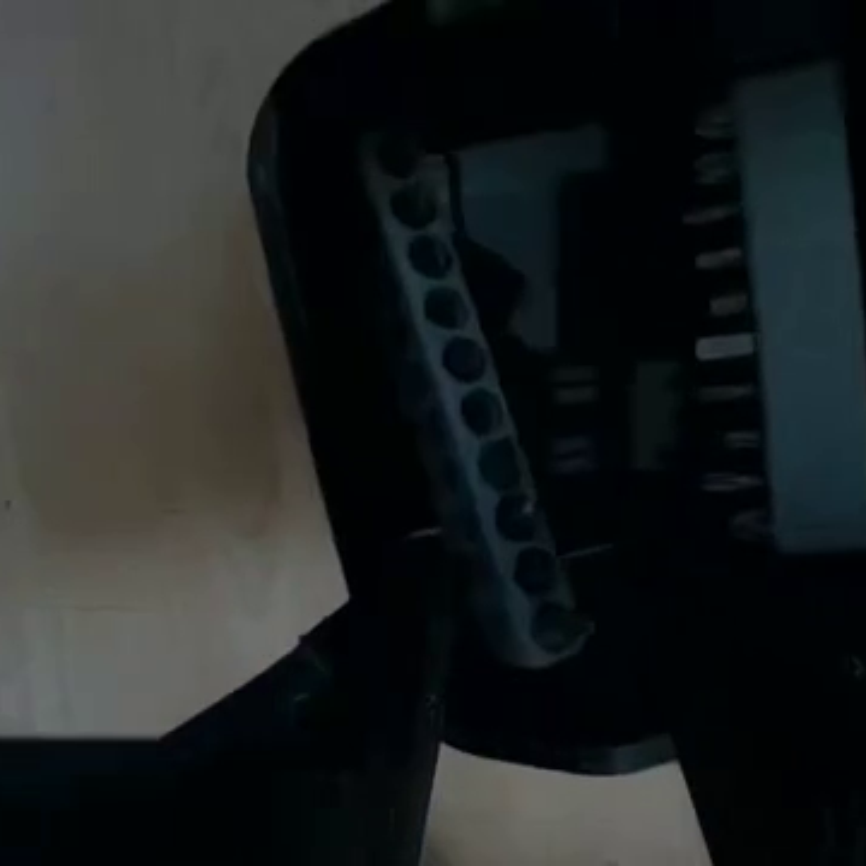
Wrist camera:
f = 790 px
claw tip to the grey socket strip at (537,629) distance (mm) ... 10
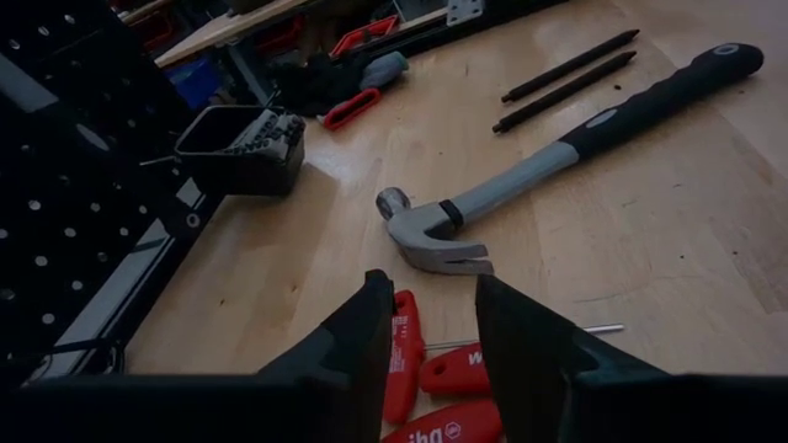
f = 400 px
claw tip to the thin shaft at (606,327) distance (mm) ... 132
